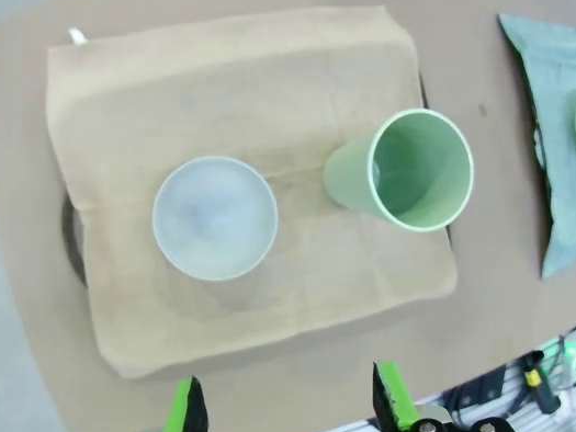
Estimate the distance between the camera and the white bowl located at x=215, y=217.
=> 39.5 centimetres
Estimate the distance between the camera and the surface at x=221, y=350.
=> 41.9 centimetres
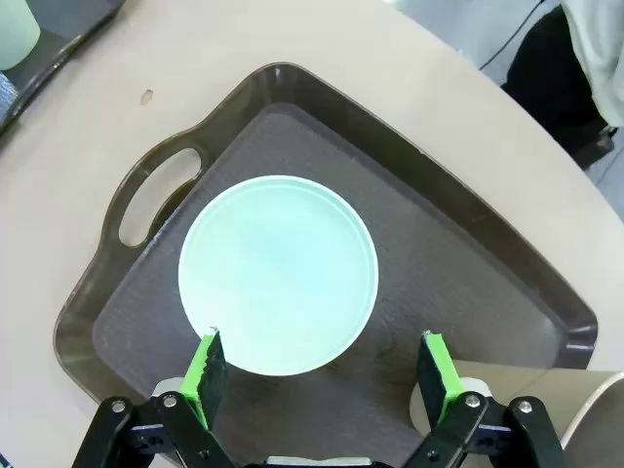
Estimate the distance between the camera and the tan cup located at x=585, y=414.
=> 9.6 centimetres
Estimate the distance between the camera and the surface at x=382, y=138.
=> 25.4 centimetres
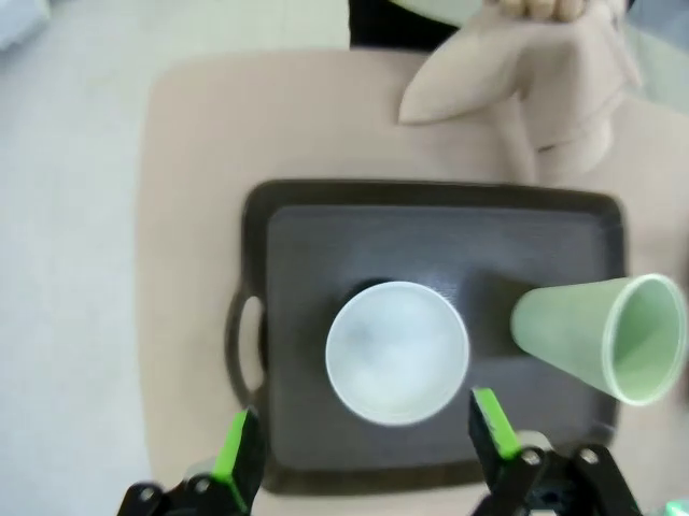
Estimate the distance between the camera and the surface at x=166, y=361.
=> 33.8 centimetres
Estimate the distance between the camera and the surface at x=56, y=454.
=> 95.4 centimetres
